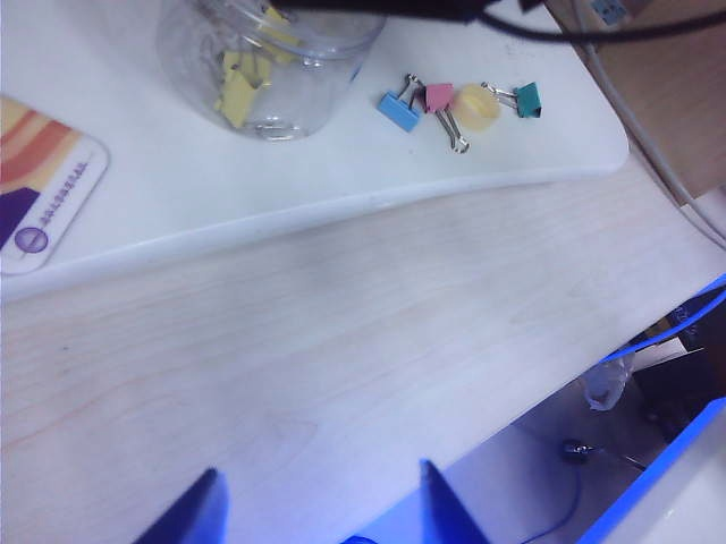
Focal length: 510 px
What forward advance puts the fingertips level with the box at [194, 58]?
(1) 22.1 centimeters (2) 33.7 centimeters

1

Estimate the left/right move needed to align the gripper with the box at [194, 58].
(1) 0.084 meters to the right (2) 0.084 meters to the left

2

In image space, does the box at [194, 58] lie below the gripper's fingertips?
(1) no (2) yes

1

